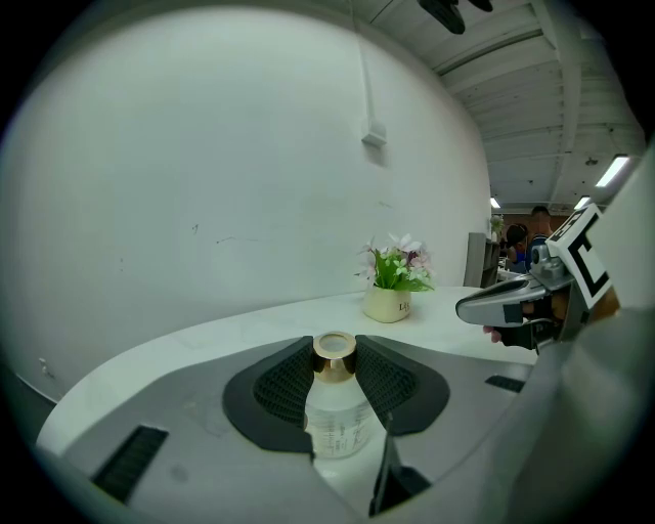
[INFO] lens-to-surface at 341,376 distance: 9.0 cm
[INFO] distance from camera to the surface at 332,356: 8.8 cm
[INFO] lens-to-surface at 318,349 distance: 9.3 cm
[INFO] Euclidean the surface at 332,356–the surface at 453,315: 40.7 cm
[INFO] the surface at 199,219 distance to camera: 29.8 cm
[INFO] the surface at 453,315 vs the surface at 352,249 farther: the surface at 352,249
